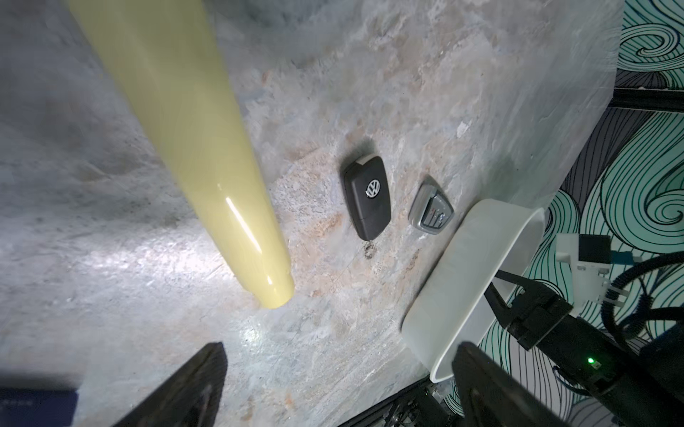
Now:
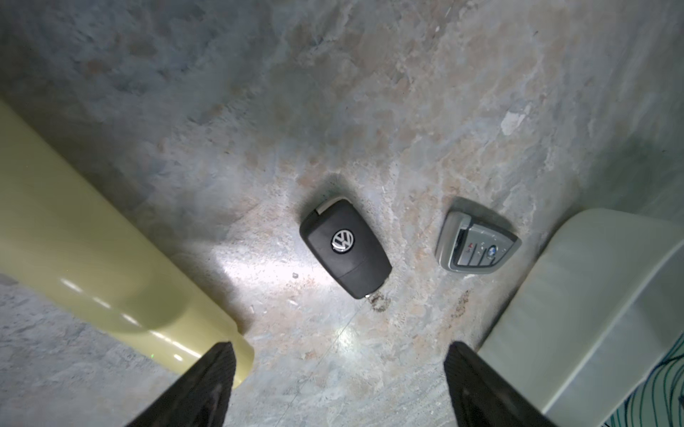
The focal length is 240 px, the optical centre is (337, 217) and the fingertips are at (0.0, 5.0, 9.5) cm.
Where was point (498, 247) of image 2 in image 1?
[444, 214]
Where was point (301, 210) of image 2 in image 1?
[342, 161]
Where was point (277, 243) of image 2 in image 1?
[320, 186]
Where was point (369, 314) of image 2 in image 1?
[362, 259]
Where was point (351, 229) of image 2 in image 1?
[380, 180]
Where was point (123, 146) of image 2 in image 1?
[237, 66]
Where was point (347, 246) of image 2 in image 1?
[375, 193]
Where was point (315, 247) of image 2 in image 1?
[354, 190]
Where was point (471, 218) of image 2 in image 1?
[436, 189]
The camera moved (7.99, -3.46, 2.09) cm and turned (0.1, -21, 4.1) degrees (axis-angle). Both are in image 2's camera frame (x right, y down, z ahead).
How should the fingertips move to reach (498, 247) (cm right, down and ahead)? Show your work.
Same point in image 1: (444, 214)
Lens distortion: small
Corrected for the turn = (444, 214) rotated by (-0.1, 21, -4.1) degrees = (576, 200)
Shift in x = 576 - 498 = 78 px
Pixels from centre = 576 - 337 = 239 px
Depth = (focal length · move right - pixels from centre · move ahead) / shift = (240 · 7.99 - 239 · 2.09) / 78 = (1917.6 - 499.51) / 78 = 1418.09 / 78 = 18.2 cm
Right of the camera ≈ 12.2 cm
Down from the camera ≈ 2.1 cm
Offset = (right, down, depth) - fingertips = (12.2, 2.1, 18.2) - (0.0, 5.0, 9.5) = (12.2, -2.9, 8.7) cm
Between the fingers? no
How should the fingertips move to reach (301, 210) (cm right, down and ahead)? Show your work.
Same point in image 1: (342, 161)
Lens distortion: small
Corrected for the turn = (342, 161) rotated by (-0.1, 21, -4.1) degrees = (430, 154)
Shift in x = 430 - 301 = 129 px
Pixels from centre = 430 - 337 = 93 px
Depth = (focal length · move right - pixels from centre · move ahead) / shift = (240 · 7.99 - 93 · 2.09) / 129 = (1917.6 - 194.37) / 129 = 1723.23 / 129 = 13.4 cm
Right of the camera = (x - centre x) · depth / focal length = (301 - 337) · 13.4 / 240 = -2.0 cm
Down from the camera = (y - centre y) · depth / focal length = (210 - 217) · 13.4 / 240 = -0.4 cm
Offset = (right, down, depth) - fingertips = (-2.0, -0.4, 13.4) - (0.0, 5.0, 9.5) = (-2.0, -5.4, 3.9) cm
Between the fingers? no
